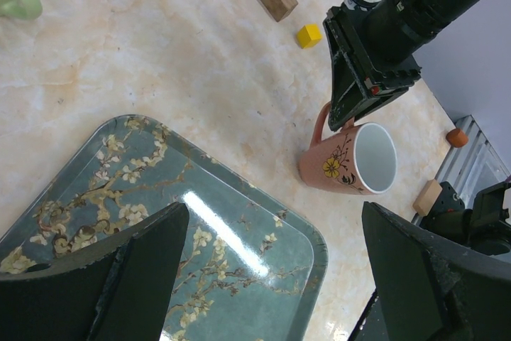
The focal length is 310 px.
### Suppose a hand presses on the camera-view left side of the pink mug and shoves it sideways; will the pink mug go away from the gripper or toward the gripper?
away from the gripper

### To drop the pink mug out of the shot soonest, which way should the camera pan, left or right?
left

